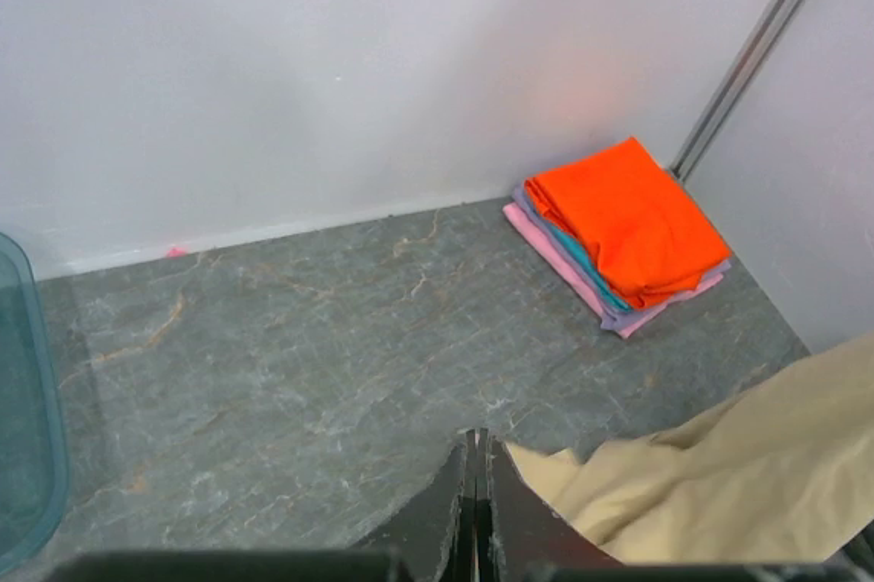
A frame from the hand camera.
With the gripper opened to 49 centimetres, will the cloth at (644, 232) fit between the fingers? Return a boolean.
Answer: true
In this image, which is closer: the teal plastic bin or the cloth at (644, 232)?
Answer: the teal plastic bin
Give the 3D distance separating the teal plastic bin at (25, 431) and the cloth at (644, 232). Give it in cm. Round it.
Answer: approximately 72 centimetres
